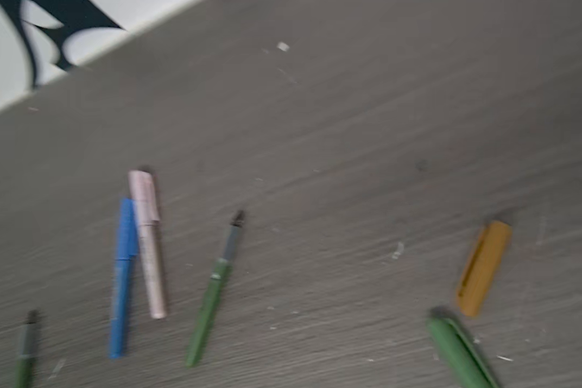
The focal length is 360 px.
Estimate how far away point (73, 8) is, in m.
0.432
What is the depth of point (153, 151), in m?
0.382
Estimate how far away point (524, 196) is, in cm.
23.8
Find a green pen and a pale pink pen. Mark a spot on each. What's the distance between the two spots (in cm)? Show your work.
Green pen: pixel (222, 266), depth: about 30.2 cm
Pale pink pen: pixel (143, 189), depth: about 35.6 cm
Difference across the image: about 11.4 cm
Depth difference = 35.6 - 30.2 = 5.4 cm
Total distance = sqrt(difference across the image^2 + depth difference^2) = sqrt(11.4^2 + 5.4^2) = 12.6 cm
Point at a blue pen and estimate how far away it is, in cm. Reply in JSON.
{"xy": [128, 235], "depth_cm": 35.2}
